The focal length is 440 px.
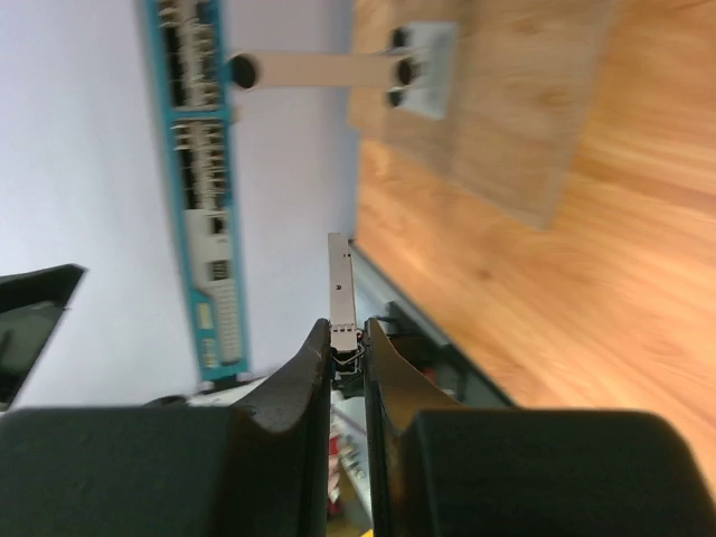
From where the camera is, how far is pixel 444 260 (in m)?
0.569

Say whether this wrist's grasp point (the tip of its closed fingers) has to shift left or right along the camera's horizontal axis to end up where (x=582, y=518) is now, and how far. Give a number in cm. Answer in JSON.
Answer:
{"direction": "right", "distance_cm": 1.7}

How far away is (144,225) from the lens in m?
0.707

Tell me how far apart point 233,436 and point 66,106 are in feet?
2.354

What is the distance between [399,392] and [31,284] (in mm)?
352

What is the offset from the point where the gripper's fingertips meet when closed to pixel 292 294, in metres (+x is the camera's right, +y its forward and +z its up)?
(-0.124, 0.750, -0.038)

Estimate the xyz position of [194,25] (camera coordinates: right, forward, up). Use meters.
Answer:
(-0.089, 0.239, 0.135)

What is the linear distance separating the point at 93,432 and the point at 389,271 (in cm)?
69.2

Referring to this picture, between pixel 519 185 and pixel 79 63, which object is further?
pixel 79 63

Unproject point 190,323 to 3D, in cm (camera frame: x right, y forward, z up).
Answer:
(-12.3, 32.8, -4.4)

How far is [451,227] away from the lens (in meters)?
0.543

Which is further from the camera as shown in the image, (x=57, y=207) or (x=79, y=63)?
(x=57, y=207)

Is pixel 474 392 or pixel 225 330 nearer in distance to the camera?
pixel 225 330

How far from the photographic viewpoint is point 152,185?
68.6 cm

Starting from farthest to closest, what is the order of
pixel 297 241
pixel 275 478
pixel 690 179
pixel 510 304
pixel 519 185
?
pixel 297 241 > pixel 510 304 > pixel 519 185 > pixel 690 179 > pixel 275 478

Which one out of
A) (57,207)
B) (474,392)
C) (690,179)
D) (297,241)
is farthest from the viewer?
(297,241)

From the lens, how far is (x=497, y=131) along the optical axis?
42.3 centimetres

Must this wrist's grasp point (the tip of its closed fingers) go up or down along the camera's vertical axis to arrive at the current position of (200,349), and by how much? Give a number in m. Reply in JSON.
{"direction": "down", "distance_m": 0.045}

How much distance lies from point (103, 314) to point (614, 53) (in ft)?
2.618

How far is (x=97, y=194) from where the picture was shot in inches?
25.90

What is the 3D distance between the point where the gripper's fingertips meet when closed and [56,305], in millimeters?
251

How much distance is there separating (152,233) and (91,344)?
0.778 ft

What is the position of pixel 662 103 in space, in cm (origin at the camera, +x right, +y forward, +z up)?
(21.2, 29.2, 11.1)

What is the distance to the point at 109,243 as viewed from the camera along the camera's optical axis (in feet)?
2.286

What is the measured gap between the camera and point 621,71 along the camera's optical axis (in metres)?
0.314

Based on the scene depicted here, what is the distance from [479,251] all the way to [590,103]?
199 millimetres

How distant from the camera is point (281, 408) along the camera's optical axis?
2.90 inches
